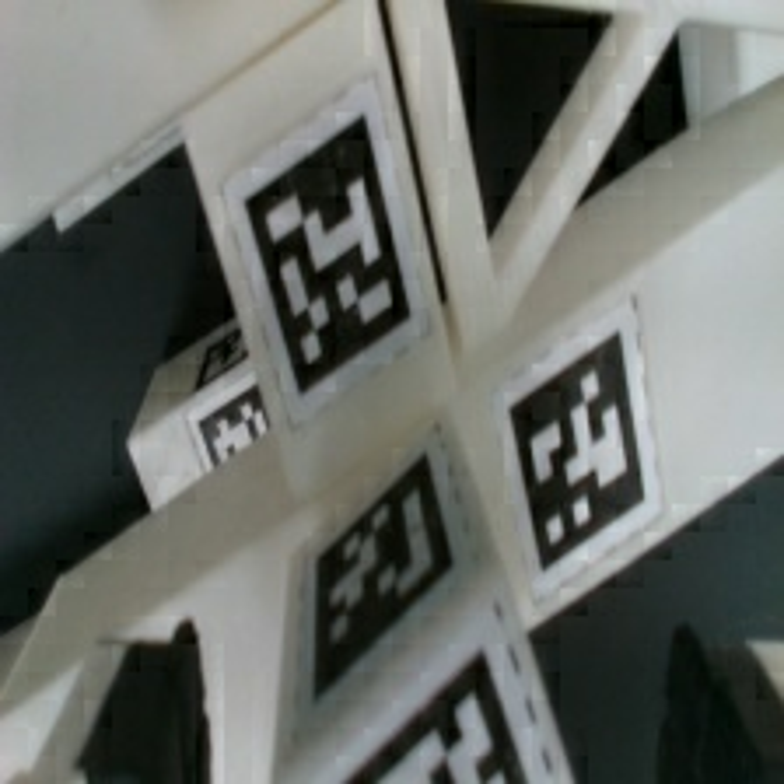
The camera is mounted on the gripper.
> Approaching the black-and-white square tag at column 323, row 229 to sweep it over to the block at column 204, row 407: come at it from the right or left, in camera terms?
Right.
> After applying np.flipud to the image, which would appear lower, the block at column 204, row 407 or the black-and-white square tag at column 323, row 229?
The black-and-white square tag.
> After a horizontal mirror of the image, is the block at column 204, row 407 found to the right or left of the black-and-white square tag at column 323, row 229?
Right.
